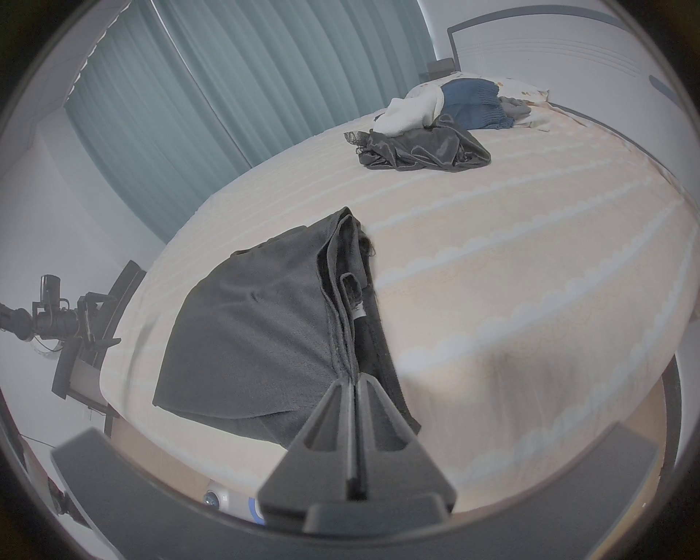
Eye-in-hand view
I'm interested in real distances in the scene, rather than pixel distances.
The direct distance between the point at (234, 147) and the point at (447, 433) works out to 1.923 metres.
The camera sees the point at (234, 147) at a depth of 1.211 metres.
The distance from the camera to the point at (428, 177) comes out to 0.240 metres.
A string stretched from the point at (428, 225) to the point at (474, 423) would measure 0.174 metres.
Looking at the point at (474, 423) and the point at (457, 354), the camera sits closer to the point at (474, 423).
